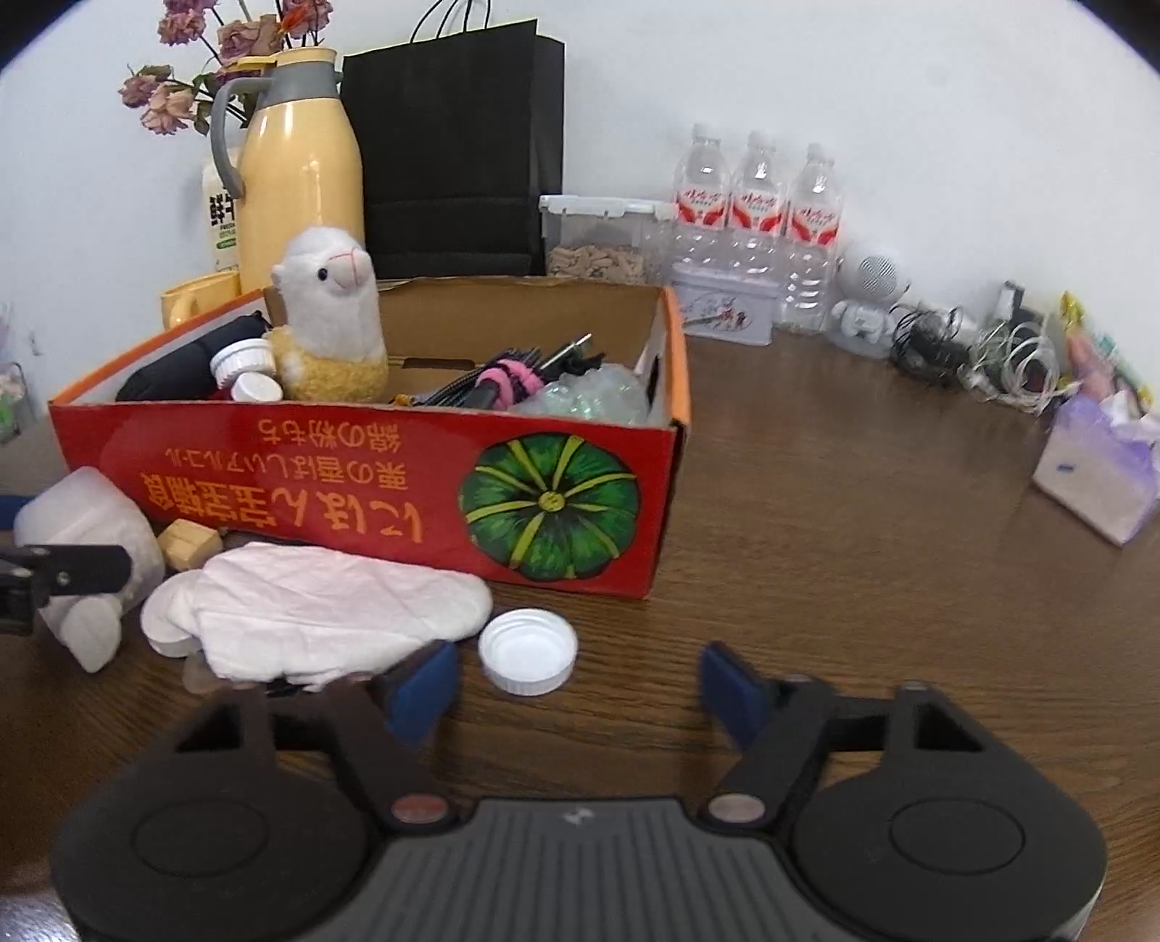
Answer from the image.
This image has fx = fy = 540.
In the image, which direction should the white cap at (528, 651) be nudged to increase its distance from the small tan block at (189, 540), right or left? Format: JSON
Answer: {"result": "right"}
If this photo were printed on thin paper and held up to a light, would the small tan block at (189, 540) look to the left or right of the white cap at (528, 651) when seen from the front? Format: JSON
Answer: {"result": "left"}
